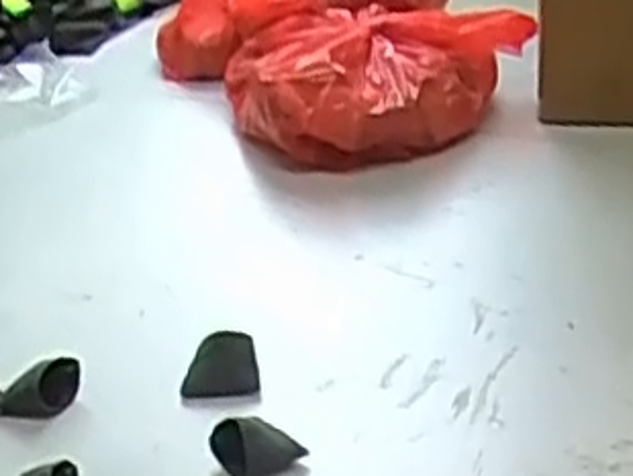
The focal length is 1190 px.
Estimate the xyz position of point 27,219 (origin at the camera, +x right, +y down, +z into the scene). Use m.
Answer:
(-0.207, -0.013, 0.861)

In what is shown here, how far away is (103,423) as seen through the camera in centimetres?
66.2

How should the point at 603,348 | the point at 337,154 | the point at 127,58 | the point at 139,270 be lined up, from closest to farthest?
the point at 603,348, the point at 139,270, the point at 337,154, the point at 127,58

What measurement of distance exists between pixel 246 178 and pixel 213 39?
212 mm

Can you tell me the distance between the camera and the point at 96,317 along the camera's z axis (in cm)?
74.0

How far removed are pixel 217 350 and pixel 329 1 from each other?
0.447 meters

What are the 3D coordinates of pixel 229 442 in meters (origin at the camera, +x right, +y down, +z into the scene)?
(-0.044, 0.104, 0.608)

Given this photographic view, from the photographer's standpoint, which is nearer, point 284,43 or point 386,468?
point 386,468

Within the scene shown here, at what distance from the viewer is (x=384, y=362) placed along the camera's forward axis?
2.222 feet

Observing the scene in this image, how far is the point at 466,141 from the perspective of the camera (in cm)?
90.9

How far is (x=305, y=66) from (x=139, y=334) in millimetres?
273

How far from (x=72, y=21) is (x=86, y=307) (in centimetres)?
46.4

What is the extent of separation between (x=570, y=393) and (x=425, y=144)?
0.989ft

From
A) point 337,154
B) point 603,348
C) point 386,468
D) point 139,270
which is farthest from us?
point 337,154

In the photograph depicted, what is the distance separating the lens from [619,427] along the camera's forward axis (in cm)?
61.0

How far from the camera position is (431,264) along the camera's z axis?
0.763 meters

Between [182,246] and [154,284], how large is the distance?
0.041 meters

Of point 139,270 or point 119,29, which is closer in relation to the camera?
point 139,270

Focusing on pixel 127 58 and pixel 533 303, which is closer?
pixel 533 303

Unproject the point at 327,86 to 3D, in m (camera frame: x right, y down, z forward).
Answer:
(0.008, -0.112, 0.880)

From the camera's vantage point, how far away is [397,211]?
825mm

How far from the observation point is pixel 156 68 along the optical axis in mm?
1082

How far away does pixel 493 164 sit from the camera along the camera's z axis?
87.3 cm
